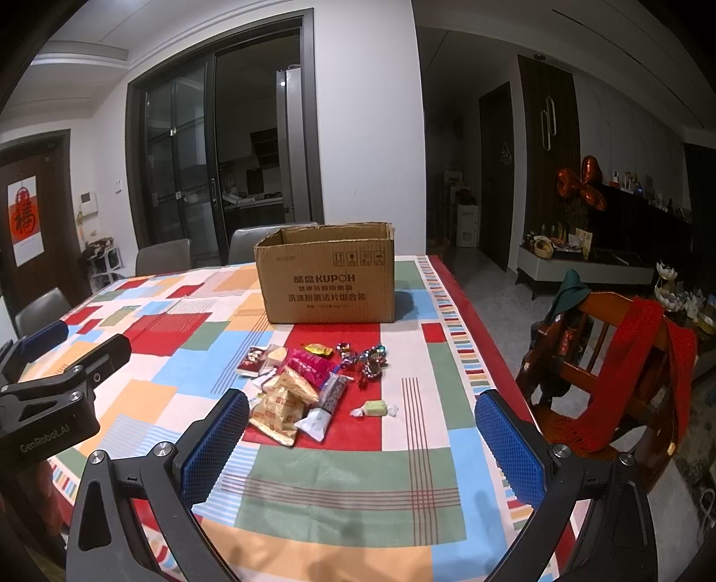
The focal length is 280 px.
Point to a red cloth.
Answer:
(618,358)

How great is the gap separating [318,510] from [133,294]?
0.972m

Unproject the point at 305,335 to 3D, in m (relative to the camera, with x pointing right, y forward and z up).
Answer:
(-0.097, 0.467, -0.048)

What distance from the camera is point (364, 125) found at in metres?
1.292

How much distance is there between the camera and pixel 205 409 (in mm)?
307

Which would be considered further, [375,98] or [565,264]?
[565,264]

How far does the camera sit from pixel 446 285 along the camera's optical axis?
619mm

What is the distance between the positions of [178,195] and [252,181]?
7.642ft

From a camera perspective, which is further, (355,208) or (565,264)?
(565,264)

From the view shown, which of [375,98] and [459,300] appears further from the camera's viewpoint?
[375,98]

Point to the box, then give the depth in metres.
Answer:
(327,276), 0.448 metres

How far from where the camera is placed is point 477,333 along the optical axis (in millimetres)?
437

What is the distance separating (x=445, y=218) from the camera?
11.893 ft

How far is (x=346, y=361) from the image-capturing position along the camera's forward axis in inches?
14.60

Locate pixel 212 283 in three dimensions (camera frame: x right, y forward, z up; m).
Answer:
(-0.449, 0.742, 0.076)

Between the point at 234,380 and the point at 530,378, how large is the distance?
545 mm

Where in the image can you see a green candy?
(375,408)

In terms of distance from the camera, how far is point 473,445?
0.250 m

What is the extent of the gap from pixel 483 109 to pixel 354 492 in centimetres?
383.5

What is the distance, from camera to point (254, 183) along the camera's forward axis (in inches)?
142.83
